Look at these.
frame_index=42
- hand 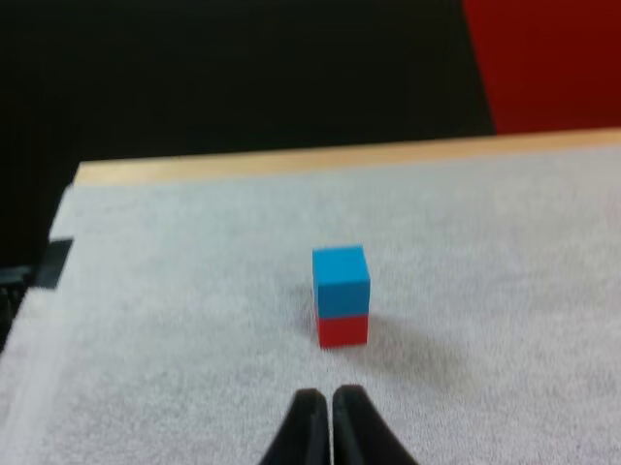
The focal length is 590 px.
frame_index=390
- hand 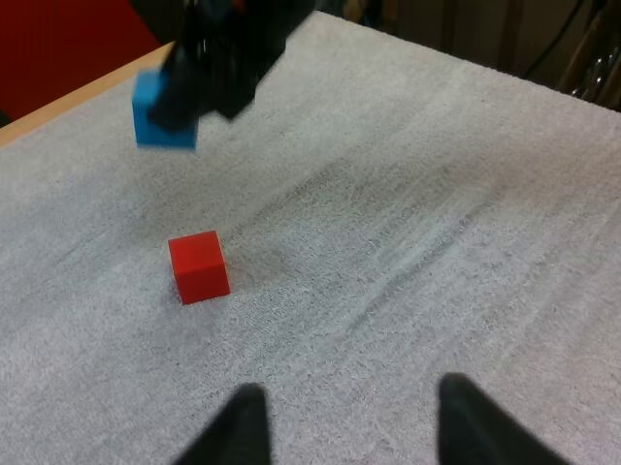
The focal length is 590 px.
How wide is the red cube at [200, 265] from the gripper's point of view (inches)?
1.6 inches
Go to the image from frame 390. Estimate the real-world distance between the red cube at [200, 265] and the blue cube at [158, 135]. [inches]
4.3 inches
